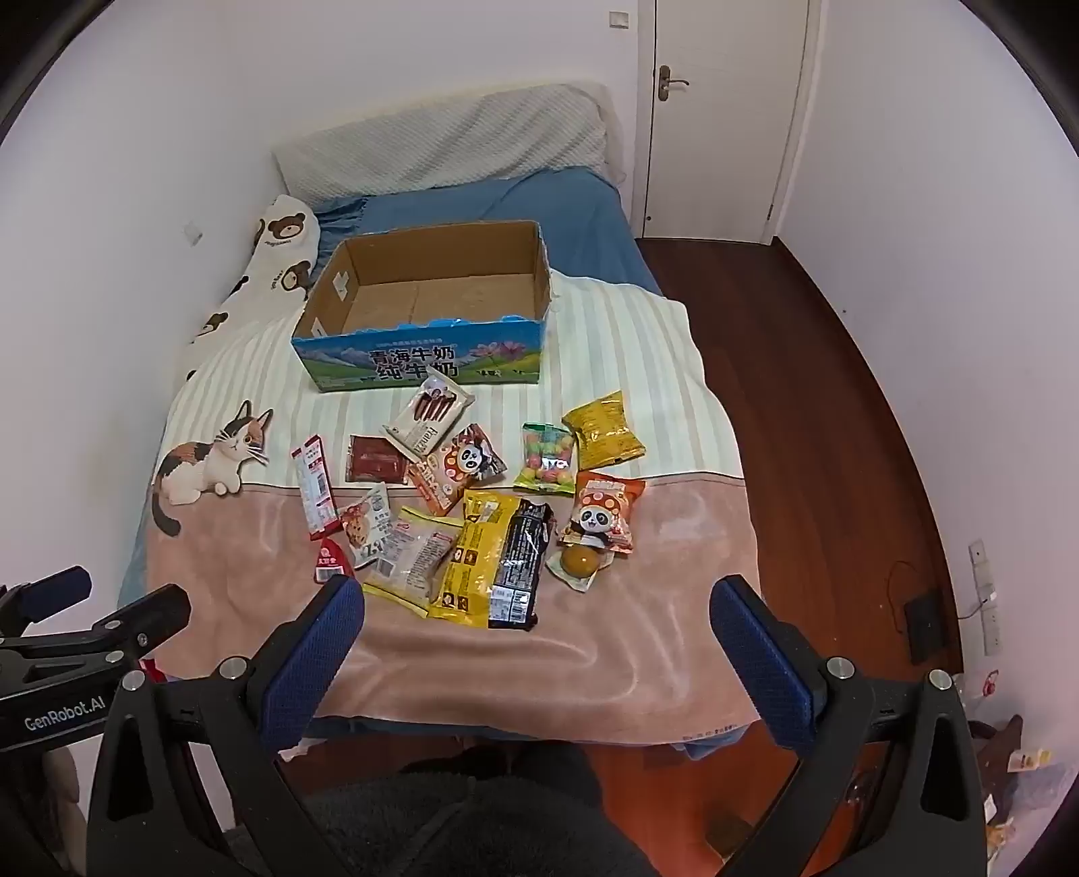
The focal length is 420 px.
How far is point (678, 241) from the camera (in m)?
1.972
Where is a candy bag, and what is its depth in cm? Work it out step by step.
Location: (545, 455)
Edges: (523, 455), (575, 462)
Size in pixels = sqrt((575 - 523)^2 + (462 - 455)^2) = 52 px
Physical size: about 6.5 cm
Distance = focal length * physical size / size in pixels = 420 * 6.5 / 52 = 52.5 cm
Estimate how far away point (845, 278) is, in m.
1.452
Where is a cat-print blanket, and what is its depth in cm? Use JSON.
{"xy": [215, 452], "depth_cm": 51.3}
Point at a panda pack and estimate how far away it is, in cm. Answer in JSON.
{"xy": [601, 515], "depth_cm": 46.4}
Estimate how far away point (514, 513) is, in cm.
48.2
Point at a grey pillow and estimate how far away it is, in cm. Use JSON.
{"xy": [445, 137], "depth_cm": 135.9}
